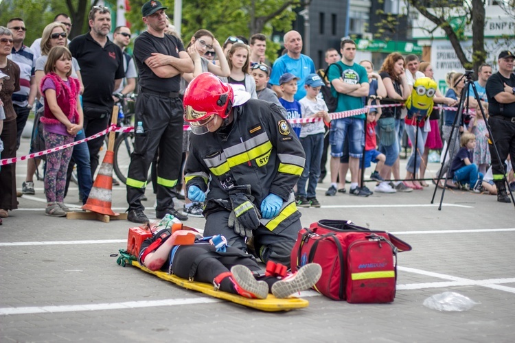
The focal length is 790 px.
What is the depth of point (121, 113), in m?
13.17
